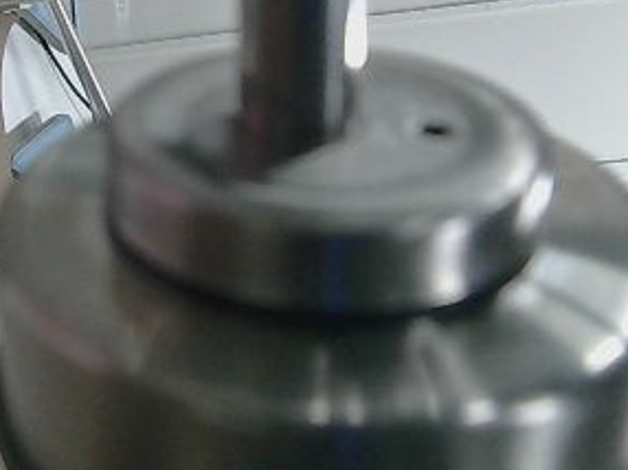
Is the surface at (268, 455) less than 21cm out from the lens? Reply YES or NO.
YES.
What is the depth value of the surface at (356, 80)? In centimeters, please. Digits only.
16.2
What's the spatial distance between the surface at (523, 420) and the surface at (356, 80)? In centimeters, please. Digits only.
5.8
Give me the depth of the surface at (523, 420). In centimeters, please. Digits only.
13.6
Is the surface at (449, 321) in excess of 9cm from the lens? Reply YES or NO.
YES.
Depth to the surface at (475, 275), please. In centimeters, please. Digits only.
14.3
